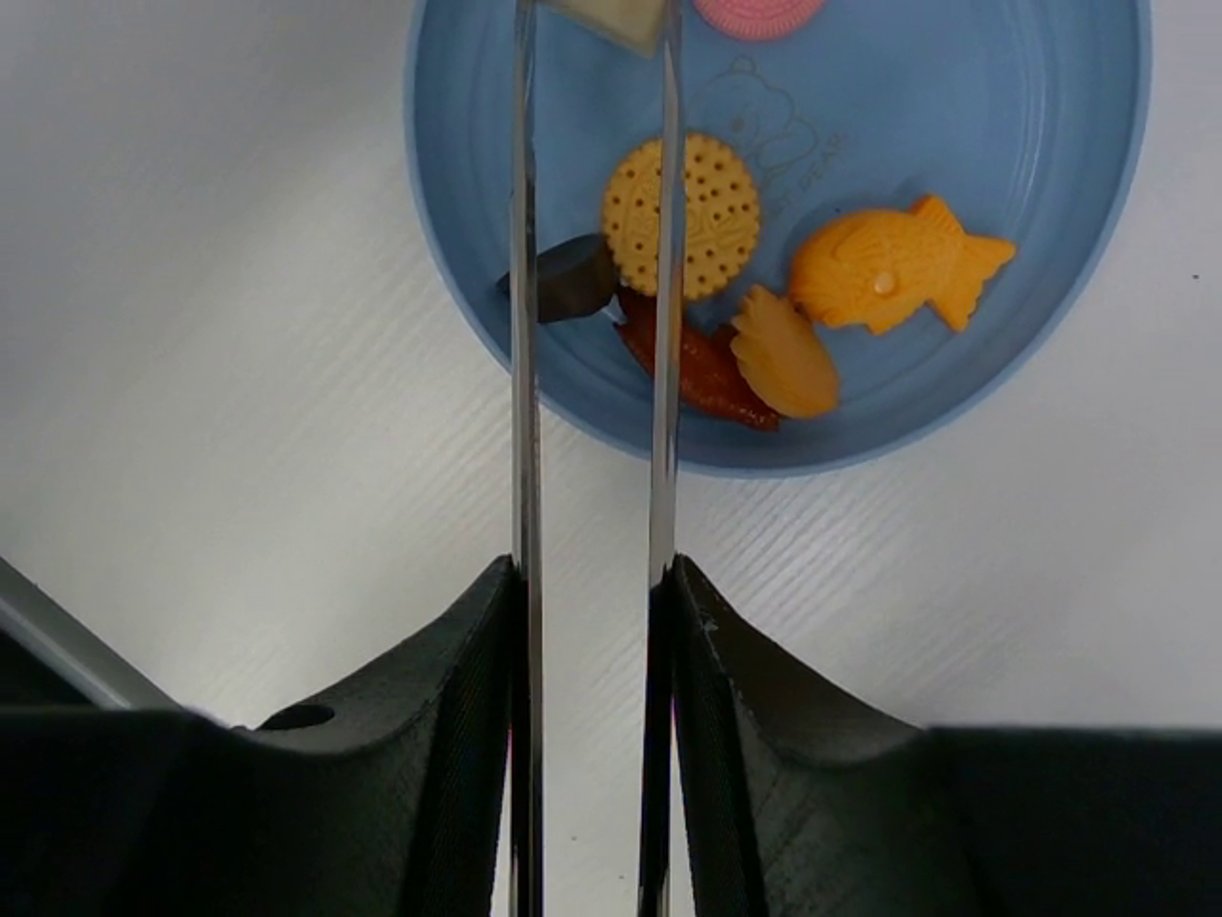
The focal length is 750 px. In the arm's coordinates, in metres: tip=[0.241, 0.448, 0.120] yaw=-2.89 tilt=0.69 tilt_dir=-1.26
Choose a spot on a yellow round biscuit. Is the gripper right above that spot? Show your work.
Yellow round biscuit: pixel (722, 199)
Where the gripper would land: (610, 466)
Offset right in the picture ~ 0.033 m
Offset up in the picture ~ 0.083 m
Picture right, in the arm's axes = (cos(yaw), sin(yaw)) = (cos(-2.89), sin(-2.89)) = (-0.969, -0.249)
Picture up, in the arm's axes = (-sin(yaw), cos(yaw)) = (0.249, -0.969)
Move = offset right * picture right + offset up * picture up = 0.033 * (-0.969, -0.249) + 0.083 * (0.249, -0.969) = (-0.011, -0.089) m
Goal = tip + move = (0.241, 0.448) + (-0.011, -0.089) = (0.230, 0.359) m
Distance to move = sqrt((-0.011)**2 + (-0.089)**2) = 0.090 m
Lined up (within 0.02 m)? 0.090 >= 0.02, so no
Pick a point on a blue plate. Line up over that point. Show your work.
Blue plate: pixel (999, 106)
Where the gripper would land: (610, 466)
Offset right in the picture ~ 0.113 m
Offset up in the picture ~ 0.111 m
Picture right, in the arm's axes = (cos(yaw), sin(yaw)) = (cos(-2.89), sin(-2.89)) = (-0.969, -0.249)
Picture up, in the arm's axes = (-sin(yaw), cos(yaw)) = (0.249, -0.969)
Move = offset right * picture right + offset up * picture up = 0.113 * (-0.969, -0.249) + 0.111 * (0.249, -0.969) = (-0.082, -0.136) m
Goal = tip + move = (0.241, 0.448) + (-0.082, -0.136) = (0.159, 0.312) m
Distance to move = sqrt((-0.082)**2 + (-0.136)**2) = 0.159 m
Lined up already (within 0.02 m)? 0.159 >= 0.02, so no
